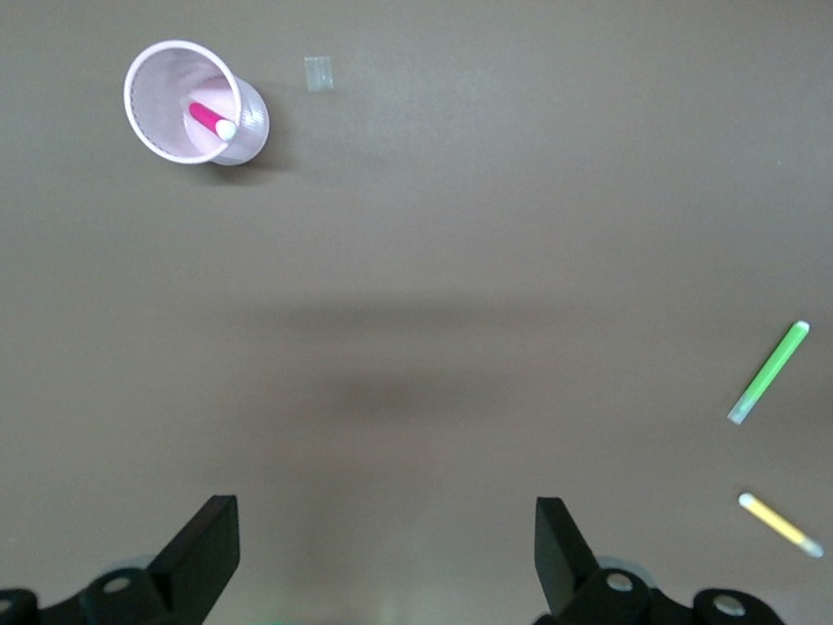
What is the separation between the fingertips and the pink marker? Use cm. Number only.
40.5
